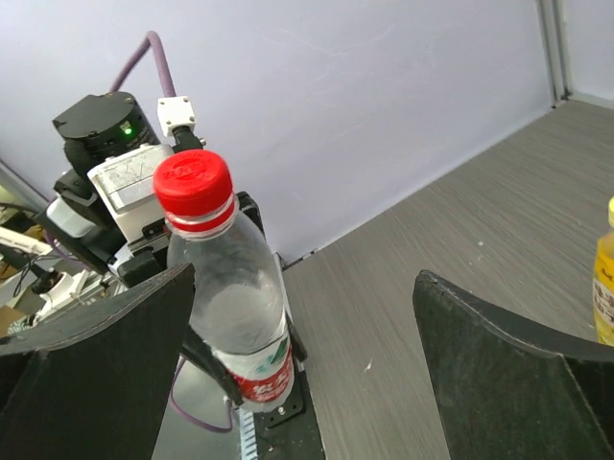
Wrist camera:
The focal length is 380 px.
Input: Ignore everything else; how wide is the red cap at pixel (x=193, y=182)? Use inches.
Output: 1.1 in
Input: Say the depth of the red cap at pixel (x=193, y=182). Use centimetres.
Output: That's 14.6 cm.
